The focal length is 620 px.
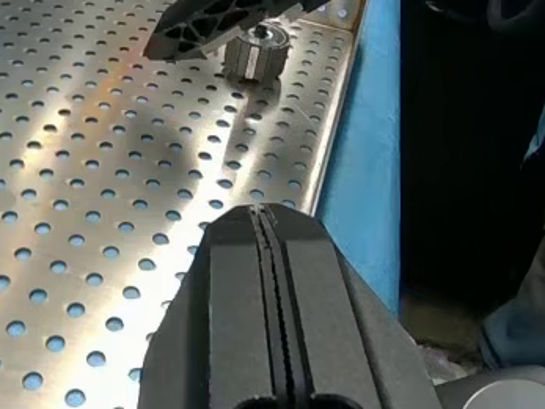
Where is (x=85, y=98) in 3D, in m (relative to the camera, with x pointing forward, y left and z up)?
(0.293, 0.091, 0.052)

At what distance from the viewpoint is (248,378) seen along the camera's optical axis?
0.066 meters

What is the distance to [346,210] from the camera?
274mm

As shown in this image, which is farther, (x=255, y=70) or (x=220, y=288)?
(x=255, y=70)

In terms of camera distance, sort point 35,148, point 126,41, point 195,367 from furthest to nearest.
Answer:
point 126,41, point 35,148, point 195,367

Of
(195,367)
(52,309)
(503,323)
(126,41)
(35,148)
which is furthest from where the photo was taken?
(503,323)

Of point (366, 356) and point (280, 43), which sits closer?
point (366, 356)

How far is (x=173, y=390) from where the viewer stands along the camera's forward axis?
6.6 centimetres

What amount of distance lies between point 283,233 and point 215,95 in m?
0.244

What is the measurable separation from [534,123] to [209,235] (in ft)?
2.851

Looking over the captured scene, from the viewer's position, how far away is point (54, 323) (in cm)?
20.3

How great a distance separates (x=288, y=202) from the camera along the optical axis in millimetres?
273

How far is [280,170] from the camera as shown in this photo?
28.6 centimetres

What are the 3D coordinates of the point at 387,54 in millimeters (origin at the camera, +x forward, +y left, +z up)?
(384, -70, 93)

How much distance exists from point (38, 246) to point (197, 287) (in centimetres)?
16.4

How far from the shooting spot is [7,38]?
317 millimetres

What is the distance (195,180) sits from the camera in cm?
26.9

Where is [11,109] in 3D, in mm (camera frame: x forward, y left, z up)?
(276, 121, 44)

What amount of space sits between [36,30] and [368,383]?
0.318 m

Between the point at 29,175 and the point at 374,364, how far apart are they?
0.697ft

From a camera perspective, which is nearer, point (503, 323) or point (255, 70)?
point (255, 70)

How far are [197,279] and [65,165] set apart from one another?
0.195 meters

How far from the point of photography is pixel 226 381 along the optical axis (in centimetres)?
6.6
